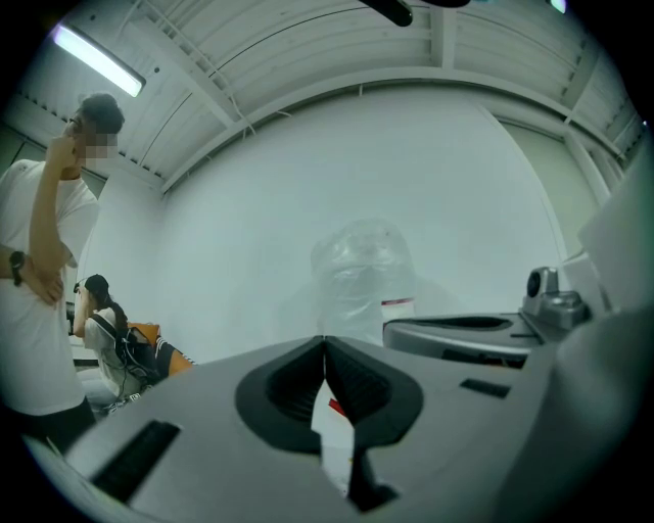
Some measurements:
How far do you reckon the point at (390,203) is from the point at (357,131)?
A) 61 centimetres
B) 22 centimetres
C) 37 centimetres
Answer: A)
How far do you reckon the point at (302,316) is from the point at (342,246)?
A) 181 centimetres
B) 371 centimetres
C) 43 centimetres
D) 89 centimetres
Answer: C)
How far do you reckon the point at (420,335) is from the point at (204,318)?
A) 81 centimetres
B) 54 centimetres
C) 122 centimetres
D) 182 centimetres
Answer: C)
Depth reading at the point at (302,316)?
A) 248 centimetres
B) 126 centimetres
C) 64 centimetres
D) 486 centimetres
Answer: C)
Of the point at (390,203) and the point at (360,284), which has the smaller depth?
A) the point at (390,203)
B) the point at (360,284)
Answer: B)
